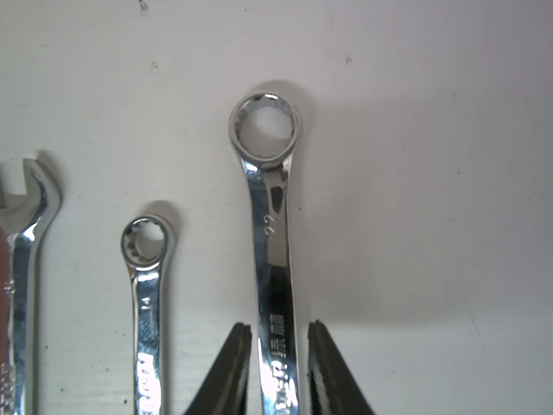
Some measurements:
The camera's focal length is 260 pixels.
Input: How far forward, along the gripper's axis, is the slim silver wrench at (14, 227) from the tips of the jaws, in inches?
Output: 1.5 in along the approach axis.
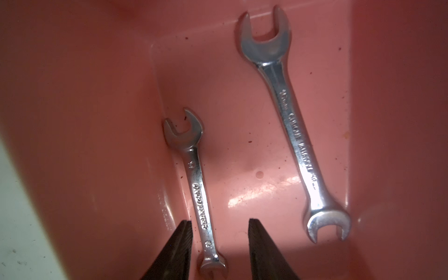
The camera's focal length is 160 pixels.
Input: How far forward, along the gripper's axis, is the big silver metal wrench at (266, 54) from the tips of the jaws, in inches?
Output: 1.9 in along the approach axis.
